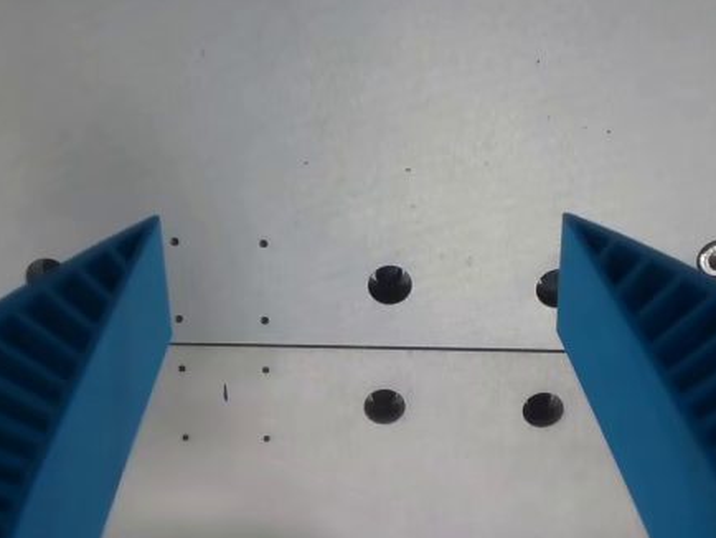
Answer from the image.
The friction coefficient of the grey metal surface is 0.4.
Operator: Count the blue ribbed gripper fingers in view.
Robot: Two
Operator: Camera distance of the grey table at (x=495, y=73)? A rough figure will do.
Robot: 15 inches
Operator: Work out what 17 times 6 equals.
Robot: 102
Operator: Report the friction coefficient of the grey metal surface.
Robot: The grey metal surface has a friction coefficient of 0.4.
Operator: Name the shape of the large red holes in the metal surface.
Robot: They're round, but black, not red
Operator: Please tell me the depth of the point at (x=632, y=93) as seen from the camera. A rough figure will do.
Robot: 15 inches
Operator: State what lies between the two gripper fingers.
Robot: A bare grey surface with holes
